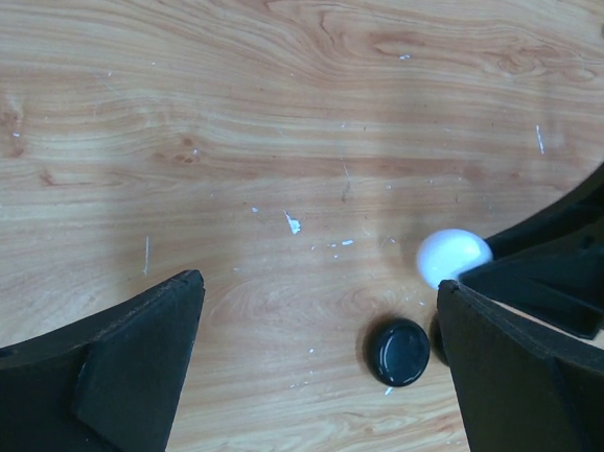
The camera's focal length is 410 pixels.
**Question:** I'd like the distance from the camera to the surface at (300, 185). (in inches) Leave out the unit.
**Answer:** 11.0

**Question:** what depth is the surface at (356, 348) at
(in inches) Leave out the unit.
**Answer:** 11.3

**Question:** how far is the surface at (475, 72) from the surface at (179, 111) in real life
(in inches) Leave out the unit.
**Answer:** 9.7

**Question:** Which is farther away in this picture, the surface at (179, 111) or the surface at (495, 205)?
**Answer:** surface at (495, 205)

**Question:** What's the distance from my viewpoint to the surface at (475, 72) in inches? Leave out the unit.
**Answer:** 13.4

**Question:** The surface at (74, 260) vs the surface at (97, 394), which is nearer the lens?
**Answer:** surface at (97, 394)

